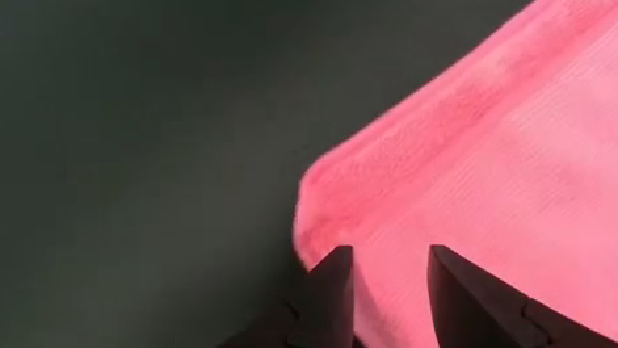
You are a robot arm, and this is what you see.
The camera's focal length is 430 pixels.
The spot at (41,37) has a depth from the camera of 0.164 m.
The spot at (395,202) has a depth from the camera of 0.135 m.
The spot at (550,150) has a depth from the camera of 0.134 m.
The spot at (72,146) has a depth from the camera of 0.156 m.
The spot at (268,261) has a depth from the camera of 0.145 m.
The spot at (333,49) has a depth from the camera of 0.158 m.
